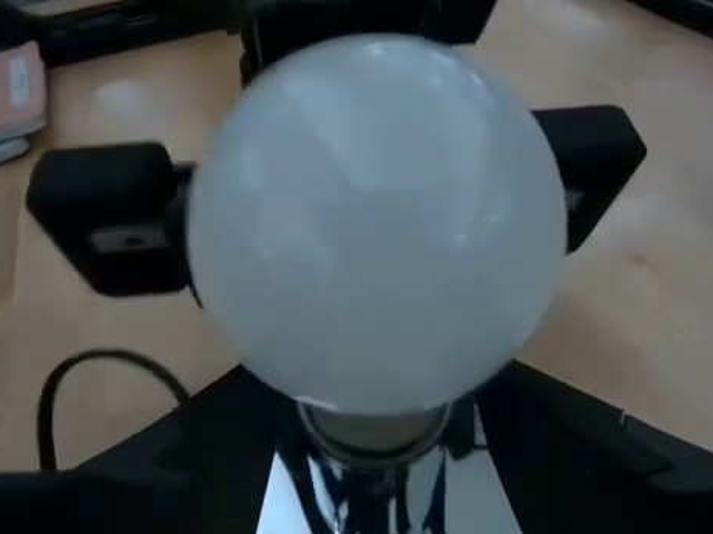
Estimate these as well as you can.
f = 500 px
**Question:** Please report the left/right offset of the frosted bulb from the gripper.
**Answer:** left 0.4 cm

**Question:** In the end effector frame, what up/down move lines me up with the frosted bulb?
**Answer:** up 4.2 cm

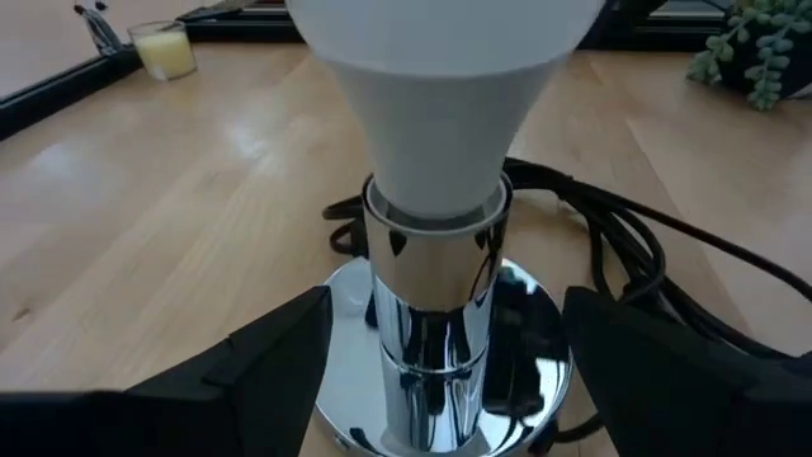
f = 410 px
**Question:** Please report the left/right offset of the lightbulb from the gripper.
**Answer:** left 0.6 cm

**Question:** In the end effector frame, what up/down move lines me up with the lightbulb?
**Answer:** up 5.8 cm

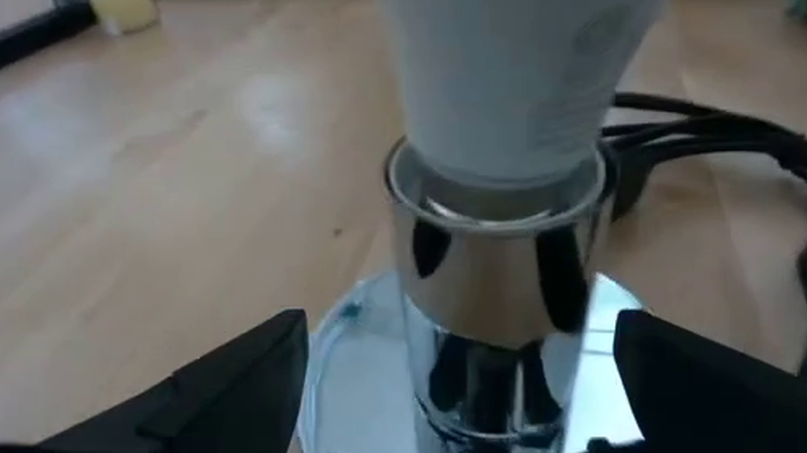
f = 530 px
**Question:** Please report the left/right offset of the white frosted pear-shaped lightbulb from the gripper.
**Answer:** right 0.2 cm

**Question:** In the end effector frame, what up/down move lines me up with the white frosted pear-shaped lightbulb?
**Answer:** up 5.9 cm

